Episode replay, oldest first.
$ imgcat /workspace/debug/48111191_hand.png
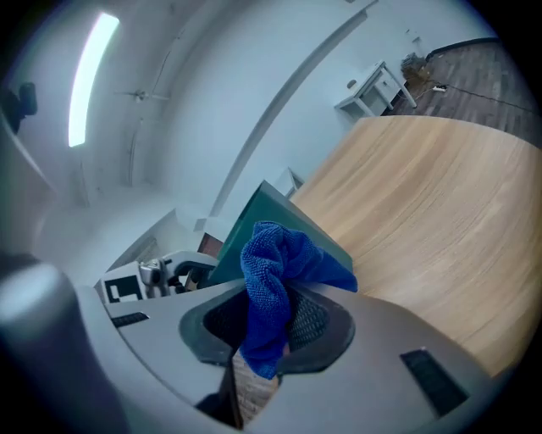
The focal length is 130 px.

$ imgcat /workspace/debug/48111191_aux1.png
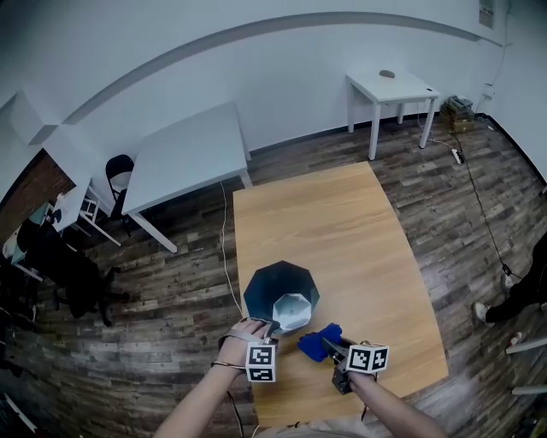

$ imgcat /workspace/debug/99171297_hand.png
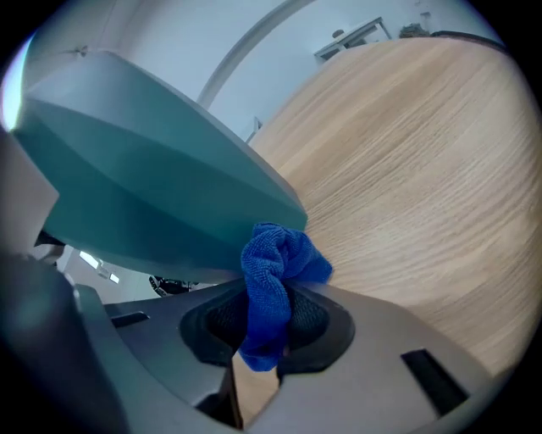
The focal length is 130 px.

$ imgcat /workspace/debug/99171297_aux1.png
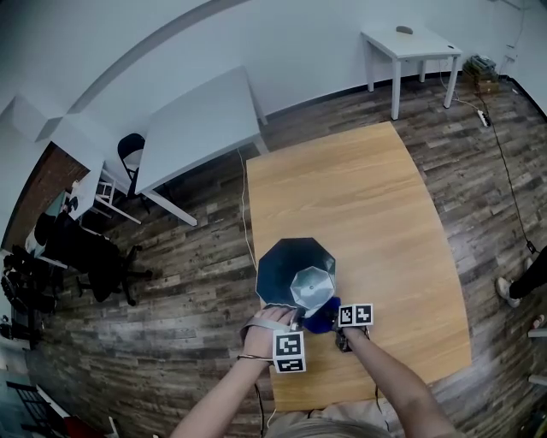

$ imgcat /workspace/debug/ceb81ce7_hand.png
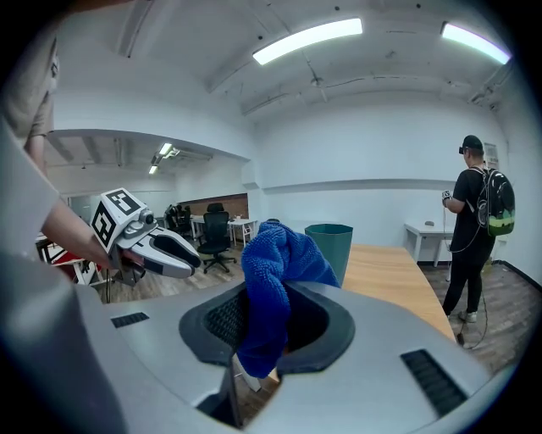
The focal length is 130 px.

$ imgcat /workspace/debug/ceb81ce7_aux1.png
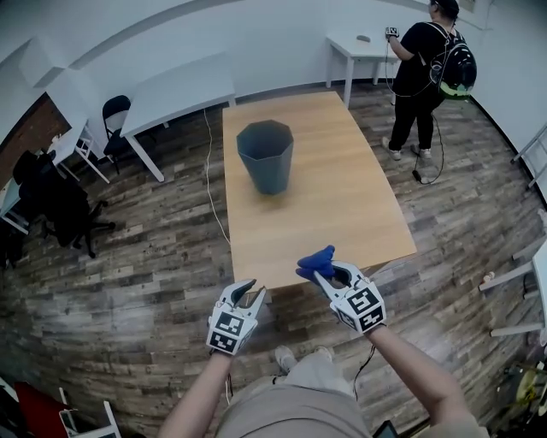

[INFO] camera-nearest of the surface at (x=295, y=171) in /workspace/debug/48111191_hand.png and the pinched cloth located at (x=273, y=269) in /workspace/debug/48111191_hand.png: The pinched cloth located at (x=273, y=269) in /workspace/debug/48111191_hand.png.
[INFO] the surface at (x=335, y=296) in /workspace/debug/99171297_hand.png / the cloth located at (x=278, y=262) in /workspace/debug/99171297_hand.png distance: 0.04 m.
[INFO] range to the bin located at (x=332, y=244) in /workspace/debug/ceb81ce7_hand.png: 0.47 m.
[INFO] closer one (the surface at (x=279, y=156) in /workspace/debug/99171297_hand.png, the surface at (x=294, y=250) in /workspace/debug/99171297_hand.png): The surface at (x=294, y=250) in /workspace/debug/99171297_hand.png.
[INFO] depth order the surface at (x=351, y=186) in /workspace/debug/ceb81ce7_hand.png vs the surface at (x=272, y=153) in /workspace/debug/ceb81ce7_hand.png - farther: The surface at (x=272, y=153) in /workspace/debug/ceb81ce7_hand.png.
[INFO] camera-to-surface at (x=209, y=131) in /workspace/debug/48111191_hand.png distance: 1.72 m.
